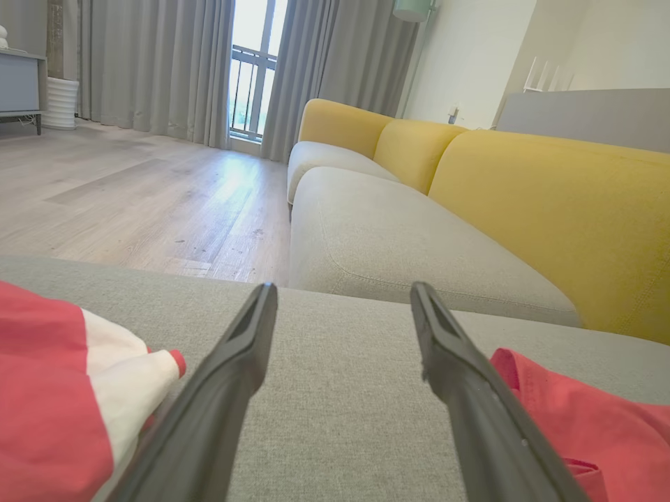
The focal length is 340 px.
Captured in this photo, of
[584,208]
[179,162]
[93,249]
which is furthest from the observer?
[179,162]

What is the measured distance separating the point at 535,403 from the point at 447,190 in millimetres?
1341

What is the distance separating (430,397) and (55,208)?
5.100 ft

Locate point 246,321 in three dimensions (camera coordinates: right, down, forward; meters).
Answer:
(-0.023, 0.019, 0.089)

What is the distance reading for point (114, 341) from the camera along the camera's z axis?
22.3 centimetres

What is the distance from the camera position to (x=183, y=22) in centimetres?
303.3

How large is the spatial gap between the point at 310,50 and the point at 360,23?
51.6cm

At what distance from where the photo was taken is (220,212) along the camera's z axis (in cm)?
168.9

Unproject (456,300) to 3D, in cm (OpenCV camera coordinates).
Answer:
(21.2, 8.6, 58.8)

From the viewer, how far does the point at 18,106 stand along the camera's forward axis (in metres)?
2.01

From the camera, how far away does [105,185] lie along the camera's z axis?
164.9 cm

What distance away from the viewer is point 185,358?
0.24 m

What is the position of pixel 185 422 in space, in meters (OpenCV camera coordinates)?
(-0.027, 0.031, 0.060)

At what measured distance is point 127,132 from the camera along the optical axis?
3.07m

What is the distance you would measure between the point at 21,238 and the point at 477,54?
237.2 cm

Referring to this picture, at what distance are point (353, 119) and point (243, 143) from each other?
135.3cm

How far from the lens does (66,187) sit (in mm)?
1506

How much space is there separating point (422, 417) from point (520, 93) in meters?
1.80

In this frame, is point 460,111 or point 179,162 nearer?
point 460,111

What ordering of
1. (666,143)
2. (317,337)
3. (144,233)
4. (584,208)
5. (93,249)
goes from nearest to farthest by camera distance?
(317,337) → (584,208) → (666,143) → (93,249) → (144,233)

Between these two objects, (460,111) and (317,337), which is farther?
(460,111)

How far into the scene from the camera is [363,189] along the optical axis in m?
1.11

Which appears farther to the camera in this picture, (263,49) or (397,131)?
(263,49)
